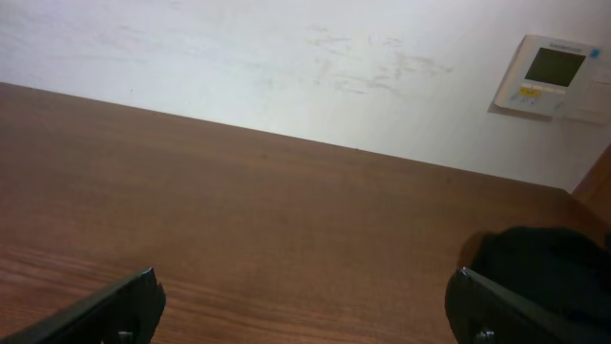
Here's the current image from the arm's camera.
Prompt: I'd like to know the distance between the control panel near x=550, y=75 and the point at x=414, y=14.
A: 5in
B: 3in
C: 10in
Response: C

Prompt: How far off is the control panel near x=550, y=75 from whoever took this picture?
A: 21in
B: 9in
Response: A

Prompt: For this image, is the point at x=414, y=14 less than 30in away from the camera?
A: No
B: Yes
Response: B

